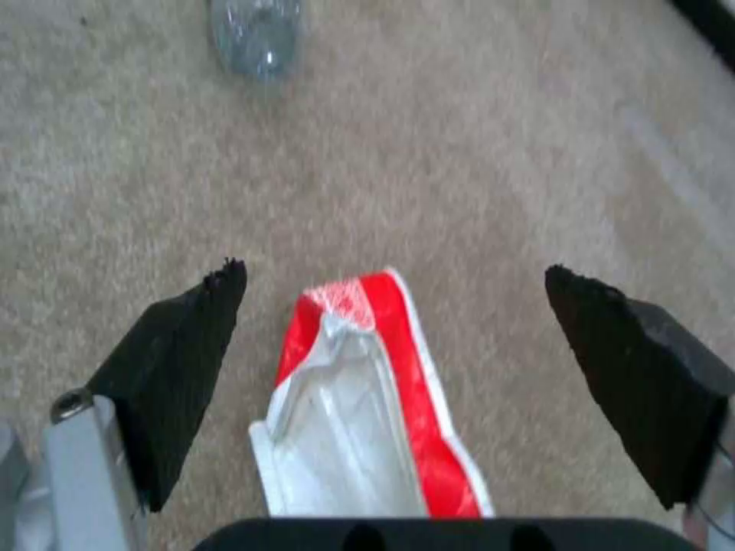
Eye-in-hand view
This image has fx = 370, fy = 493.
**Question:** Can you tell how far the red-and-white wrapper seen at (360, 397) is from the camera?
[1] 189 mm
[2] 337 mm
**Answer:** [1] 189 mm

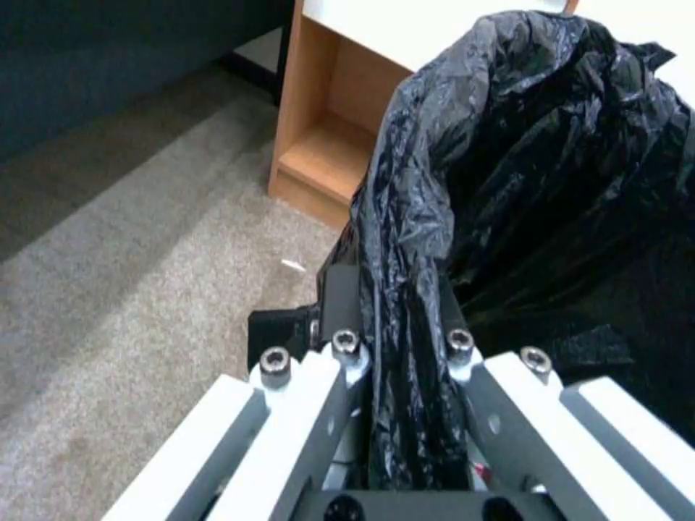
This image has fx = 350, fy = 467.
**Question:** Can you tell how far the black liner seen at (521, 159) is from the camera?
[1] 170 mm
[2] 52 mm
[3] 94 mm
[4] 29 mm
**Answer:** [1] 170 mm

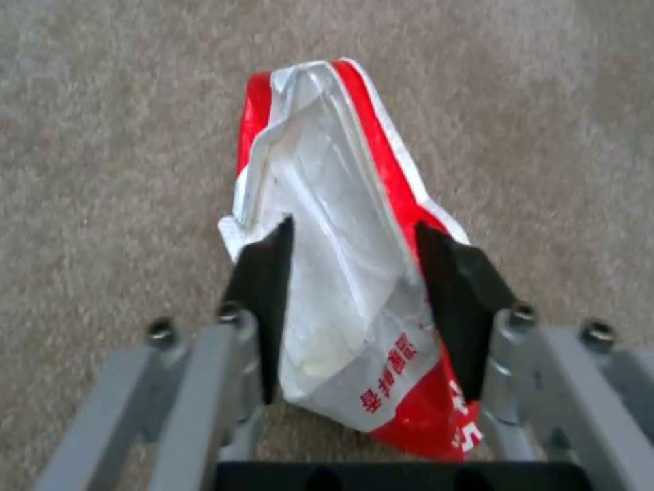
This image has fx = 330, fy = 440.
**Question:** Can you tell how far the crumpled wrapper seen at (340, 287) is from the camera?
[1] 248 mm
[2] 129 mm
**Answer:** [2] 129 mm

